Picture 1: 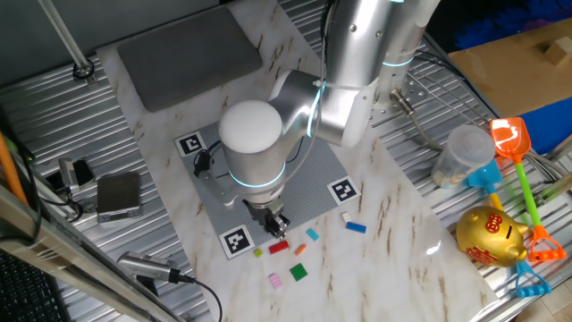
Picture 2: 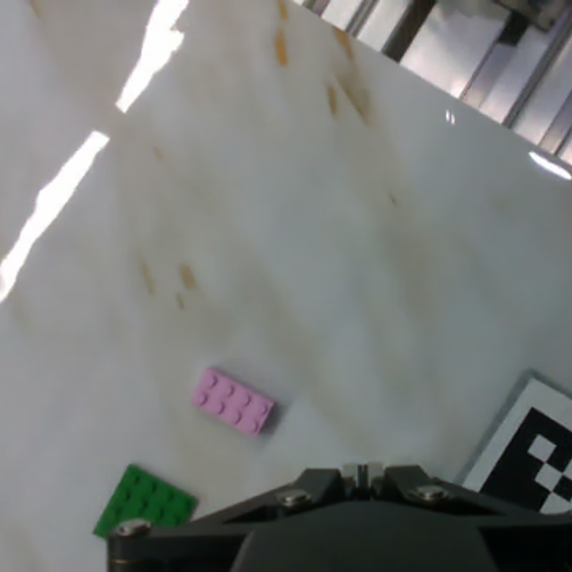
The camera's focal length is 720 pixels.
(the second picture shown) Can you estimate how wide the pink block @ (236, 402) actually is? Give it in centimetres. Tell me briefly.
Somewhere near 1.7 cm.
